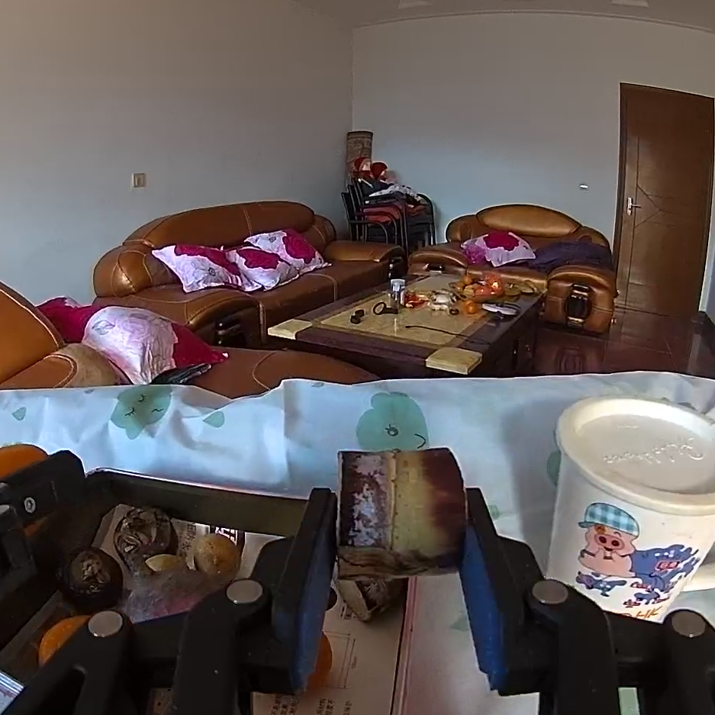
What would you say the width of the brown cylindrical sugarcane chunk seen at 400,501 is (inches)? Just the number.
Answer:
1.1
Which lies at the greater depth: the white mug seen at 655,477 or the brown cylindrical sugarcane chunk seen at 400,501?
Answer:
white mug
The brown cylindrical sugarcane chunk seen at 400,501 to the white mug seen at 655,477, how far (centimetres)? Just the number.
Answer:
12.7
